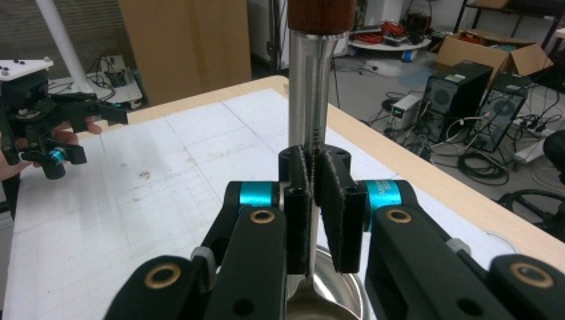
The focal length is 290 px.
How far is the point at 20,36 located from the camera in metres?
2.236

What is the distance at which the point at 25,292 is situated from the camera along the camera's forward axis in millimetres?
310

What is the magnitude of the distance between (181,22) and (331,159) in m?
2.066

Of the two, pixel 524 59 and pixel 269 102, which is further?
pixel 524 59

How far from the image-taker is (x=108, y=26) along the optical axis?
2406 mm

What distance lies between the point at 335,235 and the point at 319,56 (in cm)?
5.8

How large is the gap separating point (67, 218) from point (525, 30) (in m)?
3.294

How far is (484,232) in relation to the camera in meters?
0.364

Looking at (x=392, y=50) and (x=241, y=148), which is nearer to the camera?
(x=241, y=148)

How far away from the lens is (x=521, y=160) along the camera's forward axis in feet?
4.795

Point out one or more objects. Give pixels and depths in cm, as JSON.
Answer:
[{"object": "brown wooden handle", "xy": [319, 15], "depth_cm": 8.7}]

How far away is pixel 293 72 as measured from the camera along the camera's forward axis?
0.105 metres

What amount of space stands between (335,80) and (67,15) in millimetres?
2174

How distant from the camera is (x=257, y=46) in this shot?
2545 millimetres

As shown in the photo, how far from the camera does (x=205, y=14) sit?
188.8 centimetres

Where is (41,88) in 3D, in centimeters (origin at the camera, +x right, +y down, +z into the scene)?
(-28.9, -8.7, 34.6)

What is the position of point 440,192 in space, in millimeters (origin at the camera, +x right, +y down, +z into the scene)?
(244, 49, 442)

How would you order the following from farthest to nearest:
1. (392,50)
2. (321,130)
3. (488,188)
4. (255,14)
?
(392,50) → (255,14) → (488,188) → (321,130)
